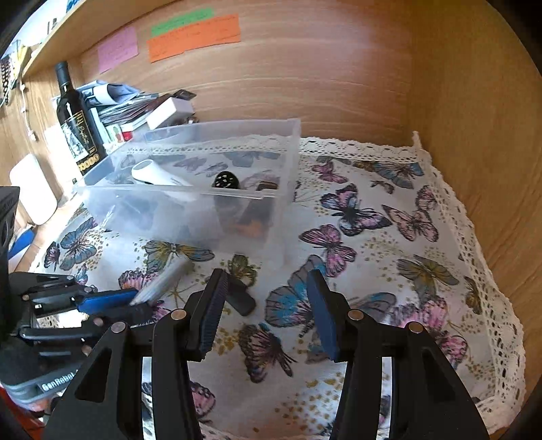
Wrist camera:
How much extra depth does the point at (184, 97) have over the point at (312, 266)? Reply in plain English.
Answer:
The depth of the point at (184, 97) minus the depth of the point at (312, 266) comes out to 16.8 centimeters.
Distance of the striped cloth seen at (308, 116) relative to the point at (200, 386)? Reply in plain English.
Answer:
No striped cloth in view, so I can't say.
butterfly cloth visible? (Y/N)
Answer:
Y
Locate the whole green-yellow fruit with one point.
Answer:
This photo doesn't show any whole green-yellow fruit.
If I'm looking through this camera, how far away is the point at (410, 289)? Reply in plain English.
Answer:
In camera coordinates, the point at (410, 289) has a depth of 12.3 centimeters.
